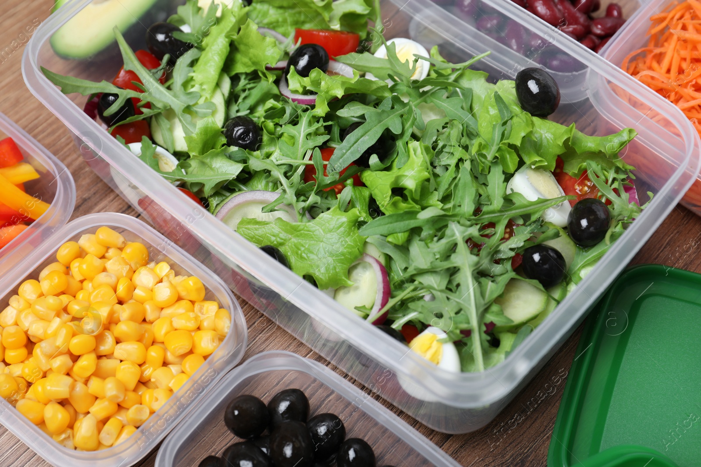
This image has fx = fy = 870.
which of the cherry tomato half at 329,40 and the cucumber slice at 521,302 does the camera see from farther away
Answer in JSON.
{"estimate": "cherry tomato half"}
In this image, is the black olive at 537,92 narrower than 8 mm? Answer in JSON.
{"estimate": false}
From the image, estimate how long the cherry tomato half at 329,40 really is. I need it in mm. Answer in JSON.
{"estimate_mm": 33}
